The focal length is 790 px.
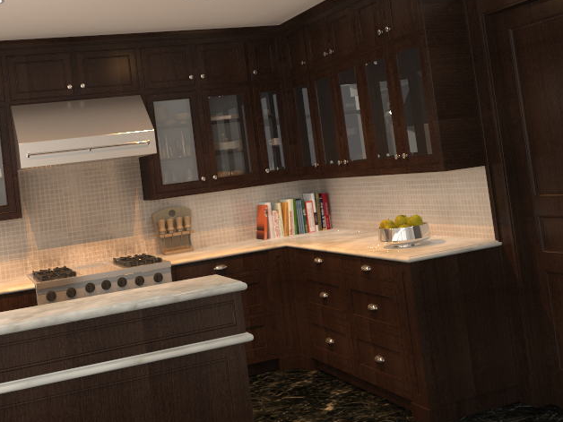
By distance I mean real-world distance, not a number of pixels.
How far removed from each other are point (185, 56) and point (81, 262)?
68.3 inches

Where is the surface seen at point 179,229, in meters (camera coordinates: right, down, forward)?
(-0.78, 0.14, 6.12)

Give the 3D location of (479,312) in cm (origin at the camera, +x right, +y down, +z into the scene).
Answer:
(110, 56, 456)

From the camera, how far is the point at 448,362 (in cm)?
449

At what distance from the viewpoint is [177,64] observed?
5920 millimetres

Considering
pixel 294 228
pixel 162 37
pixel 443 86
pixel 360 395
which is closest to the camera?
pixel 443 86

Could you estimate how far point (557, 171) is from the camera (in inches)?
167

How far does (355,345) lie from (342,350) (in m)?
0.22

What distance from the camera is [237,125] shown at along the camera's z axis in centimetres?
611

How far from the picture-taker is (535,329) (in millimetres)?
4542

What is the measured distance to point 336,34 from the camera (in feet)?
17.8

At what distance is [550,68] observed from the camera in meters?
4.14

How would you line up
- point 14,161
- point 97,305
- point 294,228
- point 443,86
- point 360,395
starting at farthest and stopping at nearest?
point 294,228, point 14,161, point 360,395, point 443,86, point 97,305

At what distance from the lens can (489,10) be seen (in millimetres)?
4350

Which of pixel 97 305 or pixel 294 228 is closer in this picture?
pixel 97 305

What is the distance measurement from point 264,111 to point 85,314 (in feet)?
12.2

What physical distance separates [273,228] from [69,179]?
1.63 meters

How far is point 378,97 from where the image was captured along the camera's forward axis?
5015 mm

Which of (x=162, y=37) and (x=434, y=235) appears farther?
(x=162, y=37)

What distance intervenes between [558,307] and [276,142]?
2.61 meters

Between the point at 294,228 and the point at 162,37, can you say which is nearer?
the point at 162,37

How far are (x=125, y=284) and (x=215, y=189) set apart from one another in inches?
41.9

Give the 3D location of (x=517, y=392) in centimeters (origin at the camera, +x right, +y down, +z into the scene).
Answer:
(133, 101, 467)
